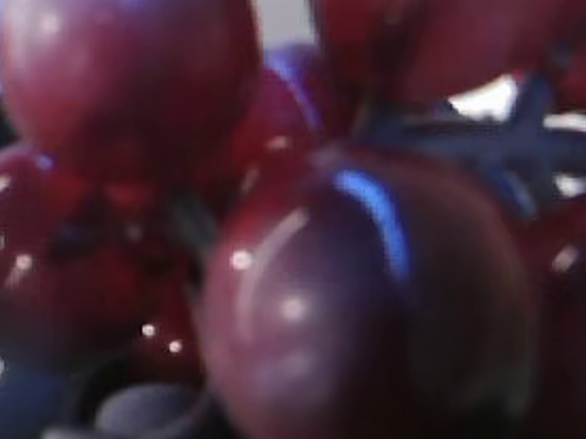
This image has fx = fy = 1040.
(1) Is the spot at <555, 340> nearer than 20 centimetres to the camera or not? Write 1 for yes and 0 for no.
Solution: 1
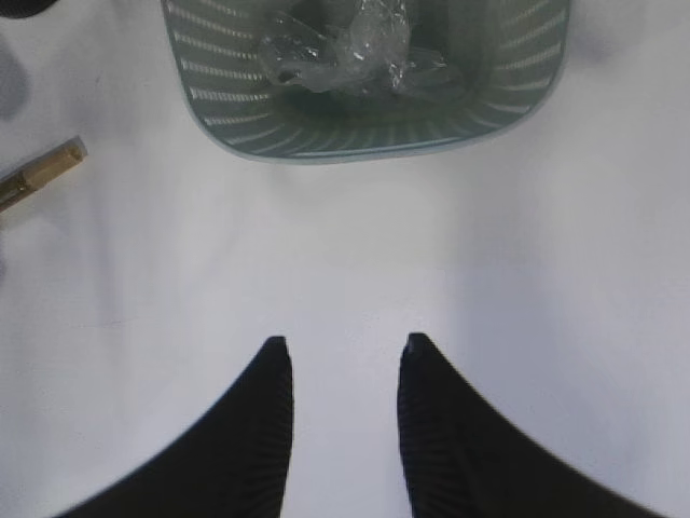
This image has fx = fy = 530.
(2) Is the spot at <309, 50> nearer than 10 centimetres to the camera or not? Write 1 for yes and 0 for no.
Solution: 0
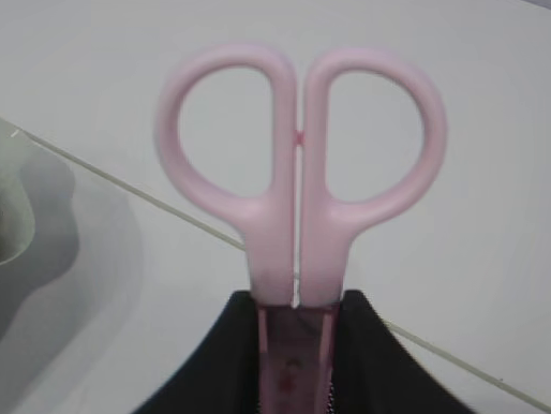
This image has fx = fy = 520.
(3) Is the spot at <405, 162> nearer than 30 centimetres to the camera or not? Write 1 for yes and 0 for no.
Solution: 0
